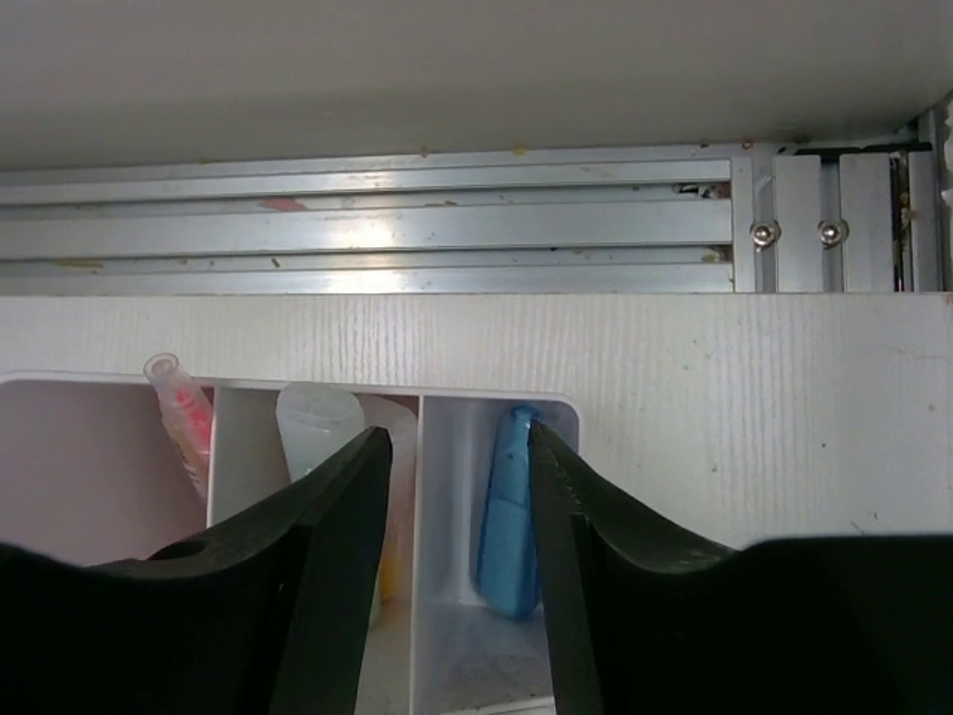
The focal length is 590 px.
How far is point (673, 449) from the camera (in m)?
0.248
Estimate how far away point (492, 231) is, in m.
0.283
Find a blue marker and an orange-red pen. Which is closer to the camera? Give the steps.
Blue marker: at (510, 514), depth ≈ 23.7 cm
Orange-red pen: at (182, 416), depth ≈ 14.8 cm
Depths: 14.8 < 23.7
Closer: orange-red pen
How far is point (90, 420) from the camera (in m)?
0.153
